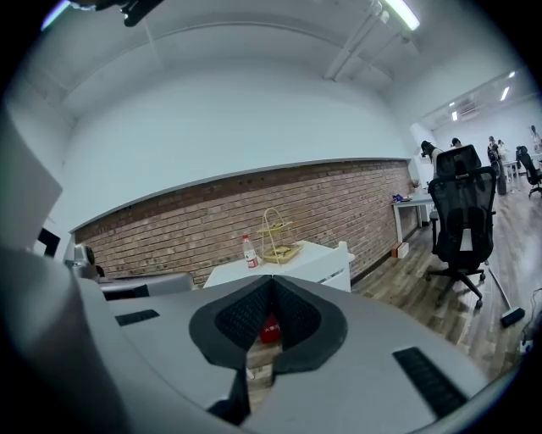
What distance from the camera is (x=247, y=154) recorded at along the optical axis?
95.5 cm

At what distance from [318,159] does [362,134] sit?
0.897 m

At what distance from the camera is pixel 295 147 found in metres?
1.051

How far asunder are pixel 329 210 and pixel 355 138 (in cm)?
95.3

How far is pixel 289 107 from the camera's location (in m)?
1.067

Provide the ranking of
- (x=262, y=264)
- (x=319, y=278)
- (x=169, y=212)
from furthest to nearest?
(x=169, y=212) > (x=262, y=264) > (x=319, y=278)

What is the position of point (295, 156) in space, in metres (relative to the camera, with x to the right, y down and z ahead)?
(0.205, -0.507, 1.045)

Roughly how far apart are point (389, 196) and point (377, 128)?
1.043 metres

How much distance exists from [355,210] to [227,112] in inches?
64.92

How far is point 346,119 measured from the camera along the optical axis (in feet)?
4.057

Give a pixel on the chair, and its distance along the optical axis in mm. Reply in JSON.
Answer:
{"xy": [340, 261], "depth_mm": 503}

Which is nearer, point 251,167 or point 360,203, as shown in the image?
point 251,167

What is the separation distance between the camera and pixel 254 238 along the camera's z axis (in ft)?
3.467

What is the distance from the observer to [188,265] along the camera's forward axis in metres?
0.921

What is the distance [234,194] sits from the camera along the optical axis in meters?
1.043

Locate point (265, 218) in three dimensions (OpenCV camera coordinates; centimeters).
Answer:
(-5.8, 2.8, 109.2)

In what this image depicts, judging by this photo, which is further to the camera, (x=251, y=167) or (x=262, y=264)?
(x=251, y=167)

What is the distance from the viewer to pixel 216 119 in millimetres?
909
